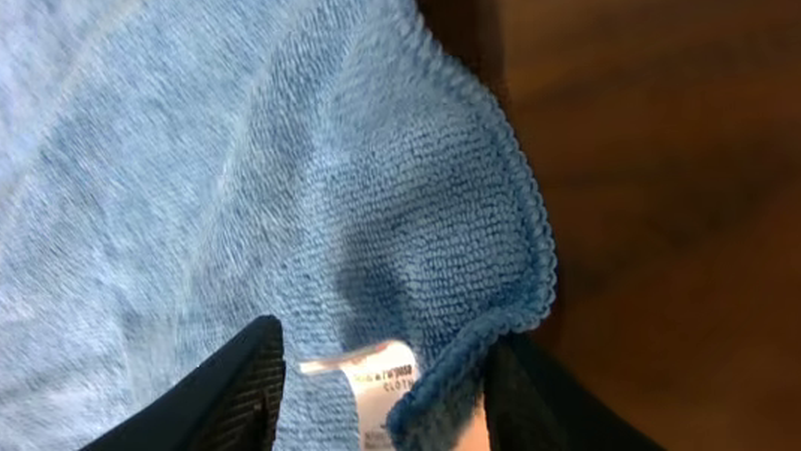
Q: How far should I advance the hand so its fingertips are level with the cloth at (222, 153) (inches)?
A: 2.1 in
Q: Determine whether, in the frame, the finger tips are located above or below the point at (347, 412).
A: above
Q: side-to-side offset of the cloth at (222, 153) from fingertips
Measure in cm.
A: left by 4.6 cm
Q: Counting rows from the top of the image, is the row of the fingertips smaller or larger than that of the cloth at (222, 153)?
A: larger
